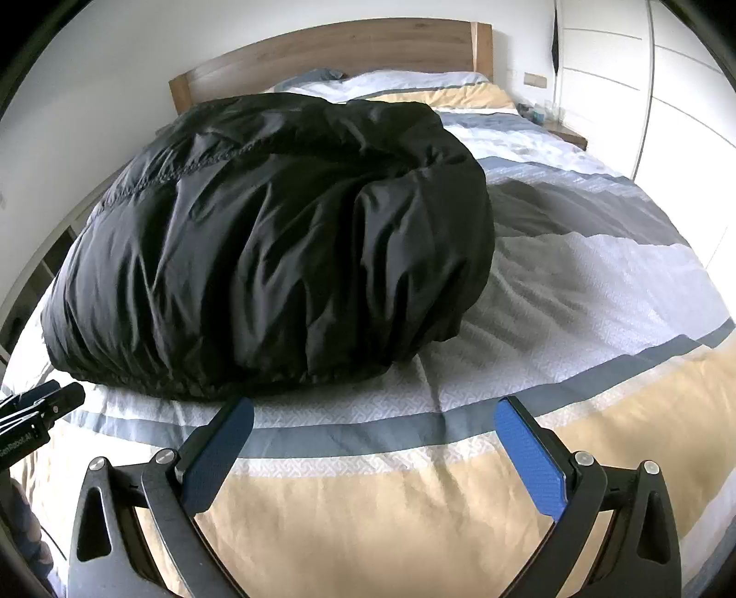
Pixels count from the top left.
farther item, point <496, 100> vs the jacket at <275, 239>: point <496, 100>
camera depth of the nightstand at <566, 131>: 1077 mm
point <597, 364> z-depth: 181 mm
distance from camera to point <460, 115>: 801 mm
distance from point <491, 221> to the nightstand at <566, 131>: 1660 mm
lens-to-point <513, 236> distance: 297 mm
point <491, 221> depth value: 182 mm
